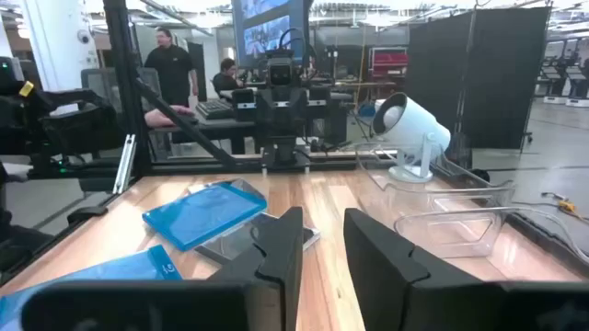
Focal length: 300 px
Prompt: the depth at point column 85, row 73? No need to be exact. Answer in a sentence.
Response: Looking through the camera, point column 85, row 73 is about 1839 millimetres away.

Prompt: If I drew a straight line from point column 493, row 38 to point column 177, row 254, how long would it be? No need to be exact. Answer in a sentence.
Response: The segment joining point column 493, row 38 and point column 177, row 254 has a length of 4228 millimetres.

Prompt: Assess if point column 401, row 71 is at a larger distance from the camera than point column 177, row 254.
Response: yes

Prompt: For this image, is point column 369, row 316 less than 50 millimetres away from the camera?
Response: no

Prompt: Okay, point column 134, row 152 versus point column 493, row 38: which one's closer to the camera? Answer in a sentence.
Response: Measured from the camera, the closer of point column 134, row 152 and point column 493, row 38 is point column 134, row 152.

